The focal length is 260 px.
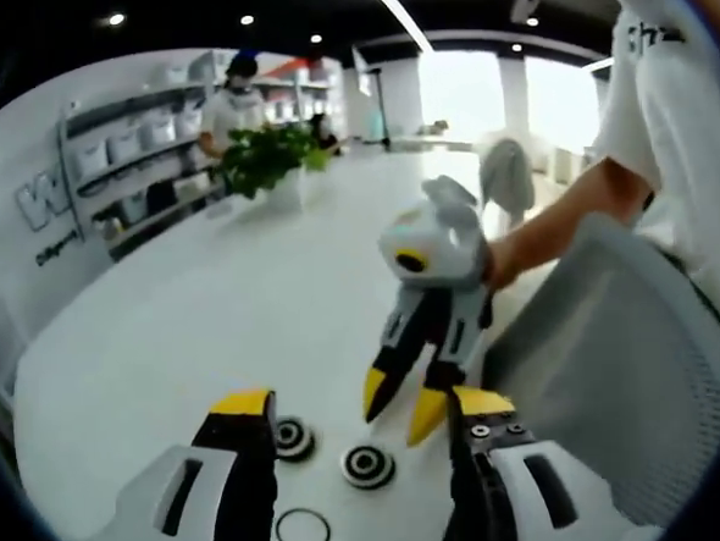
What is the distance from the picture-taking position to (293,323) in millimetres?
342

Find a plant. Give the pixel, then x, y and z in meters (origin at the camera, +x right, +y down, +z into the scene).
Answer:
(269, 154), at (-0.265, -0.340, 0.674)

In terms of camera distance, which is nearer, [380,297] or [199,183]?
[380,297]

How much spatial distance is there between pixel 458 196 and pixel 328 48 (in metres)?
5.415

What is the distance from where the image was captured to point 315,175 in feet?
4.199

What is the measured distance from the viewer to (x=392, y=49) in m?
3.856

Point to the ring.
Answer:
(304, 531)

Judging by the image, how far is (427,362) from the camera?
26.3 centimetres

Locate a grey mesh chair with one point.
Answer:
[616, 337]

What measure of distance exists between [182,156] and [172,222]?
0.756m

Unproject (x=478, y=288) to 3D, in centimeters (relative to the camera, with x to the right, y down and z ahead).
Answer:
(9.3, 1.4, 18.8)

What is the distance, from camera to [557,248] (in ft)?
0.813

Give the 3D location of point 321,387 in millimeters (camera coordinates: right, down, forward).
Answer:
(-40, 122, 249)

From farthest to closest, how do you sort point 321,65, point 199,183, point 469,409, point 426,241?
point 321,65, point 199,183, point 426,241, point 469,409

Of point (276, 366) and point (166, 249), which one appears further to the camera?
point (166, 249)

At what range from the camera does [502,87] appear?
343.8 cm

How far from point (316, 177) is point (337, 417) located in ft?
3.912

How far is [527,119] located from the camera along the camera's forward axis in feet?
11.619

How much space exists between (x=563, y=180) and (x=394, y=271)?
210.28 inches

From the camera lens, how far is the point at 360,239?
0.542m
